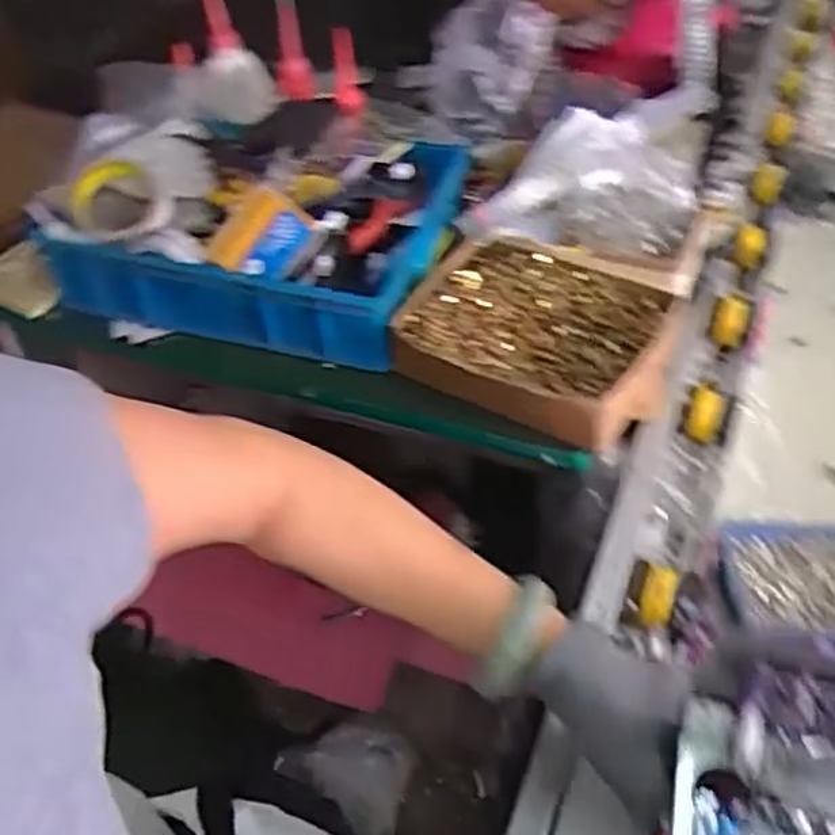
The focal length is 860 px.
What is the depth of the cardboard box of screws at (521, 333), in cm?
77.9
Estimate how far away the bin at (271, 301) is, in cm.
89.2
